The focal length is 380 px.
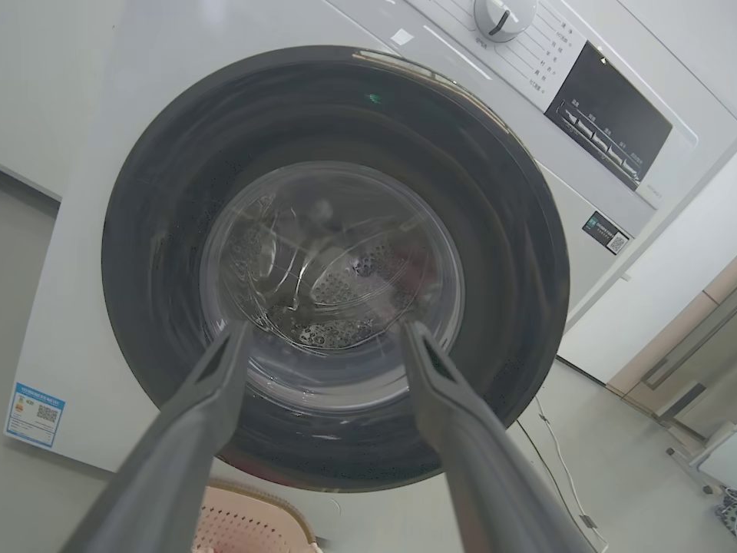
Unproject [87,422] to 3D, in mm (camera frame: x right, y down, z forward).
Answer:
(-356, 186, 441)

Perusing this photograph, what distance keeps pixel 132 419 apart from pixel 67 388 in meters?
0.086

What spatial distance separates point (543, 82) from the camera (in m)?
0.355

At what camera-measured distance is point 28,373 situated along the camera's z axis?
39.6 cm

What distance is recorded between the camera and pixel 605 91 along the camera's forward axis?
1.221ft

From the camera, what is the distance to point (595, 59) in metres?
0.360

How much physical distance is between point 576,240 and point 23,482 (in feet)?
2.511

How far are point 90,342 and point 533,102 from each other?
522 mm

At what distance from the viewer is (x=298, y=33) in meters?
0.294

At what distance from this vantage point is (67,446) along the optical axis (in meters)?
0.457

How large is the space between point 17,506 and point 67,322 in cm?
28.5

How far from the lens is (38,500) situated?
45.2 cm

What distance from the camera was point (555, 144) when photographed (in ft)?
1.244

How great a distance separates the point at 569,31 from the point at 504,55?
0.222 ft

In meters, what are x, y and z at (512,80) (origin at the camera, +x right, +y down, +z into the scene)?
(0.131, -0.179, 0.347)

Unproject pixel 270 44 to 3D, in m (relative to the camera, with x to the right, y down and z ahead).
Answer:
(-0.079, -0.190, 0.293)

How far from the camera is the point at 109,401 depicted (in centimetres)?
43.1
